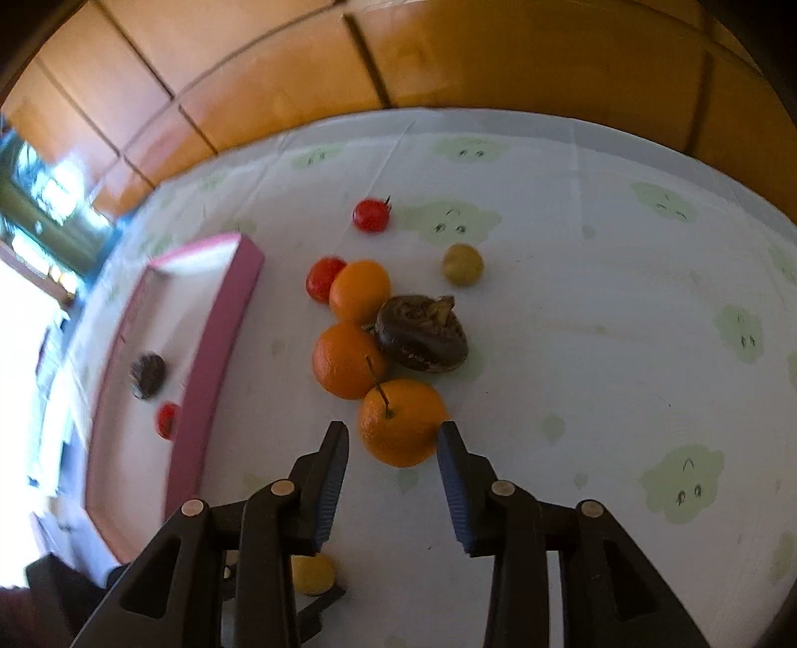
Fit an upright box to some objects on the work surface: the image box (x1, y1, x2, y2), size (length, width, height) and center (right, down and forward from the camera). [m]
yellow round fruit: [442, 243, 484, 286], [0.021, 0.019, 0.019], [0.037, -0.032, 0.172] m

